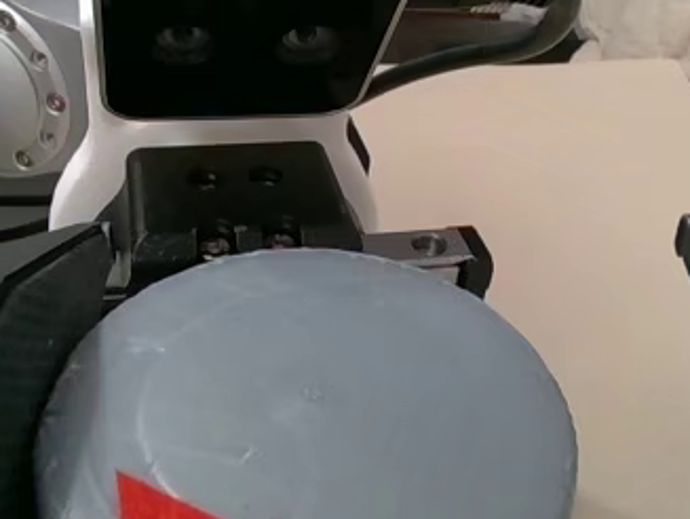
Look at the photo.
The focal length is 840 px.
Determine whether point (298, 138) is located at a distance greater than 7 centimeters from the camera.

Yes.

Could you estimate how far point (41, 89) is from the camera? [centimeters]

The depth is 22.1 centimeters.

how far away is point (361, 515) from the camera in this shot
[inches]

Its depth is about 2.7 inches.

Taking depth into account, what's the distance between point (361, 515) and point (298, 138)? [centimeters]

9.3 centimeters

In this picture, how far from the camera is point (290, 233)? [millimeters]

Its depth is about 134 millimeters.

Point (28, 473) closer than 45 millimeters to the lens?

No.

